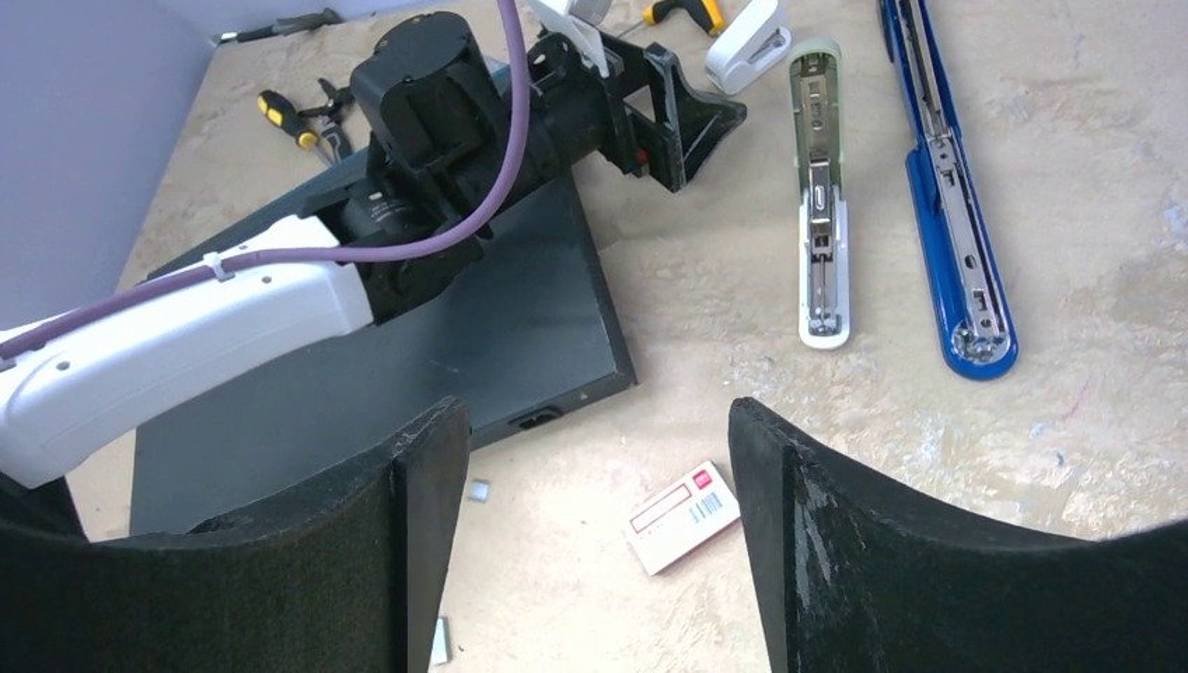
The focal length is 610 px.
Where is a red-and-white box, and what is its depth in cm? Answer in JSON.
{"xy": [691, 512], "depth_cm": 36.4}
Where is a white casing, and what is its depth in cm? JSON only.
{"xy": [146, 358], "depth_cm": 29.1}
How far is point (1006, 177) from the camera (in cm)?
36.9
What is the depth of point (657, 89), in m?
0.354
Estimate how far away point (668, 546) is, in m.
0.363
